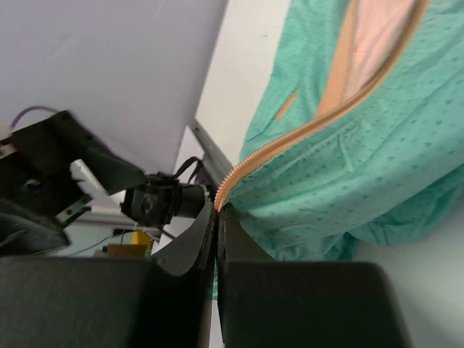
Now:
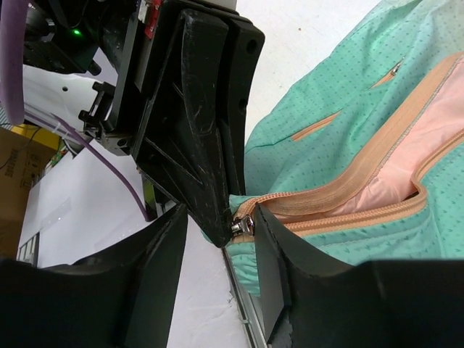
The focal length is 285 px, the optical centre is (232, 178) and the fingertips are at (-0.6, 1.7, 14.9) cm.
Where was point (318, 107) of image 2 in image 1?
[291, 81]
